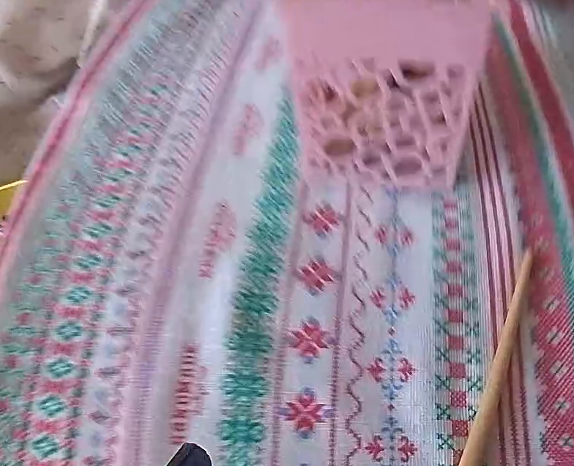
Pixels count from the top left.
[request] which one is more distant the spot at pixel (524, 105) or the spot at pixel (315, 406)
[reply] spot at pixel (524, 105)
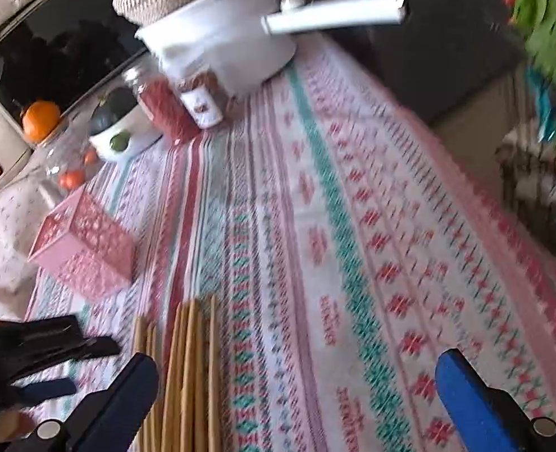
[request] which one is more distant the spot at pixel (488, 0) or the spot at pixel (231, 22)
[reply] spot at pixel (488, 0)
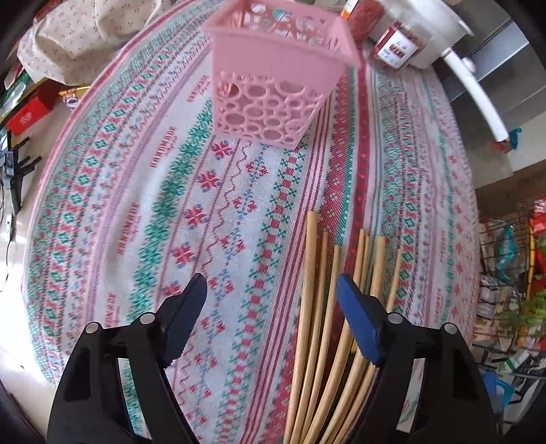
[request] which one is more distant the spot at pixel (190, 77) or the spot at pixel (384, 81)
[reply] spot at pixel (384, 81)
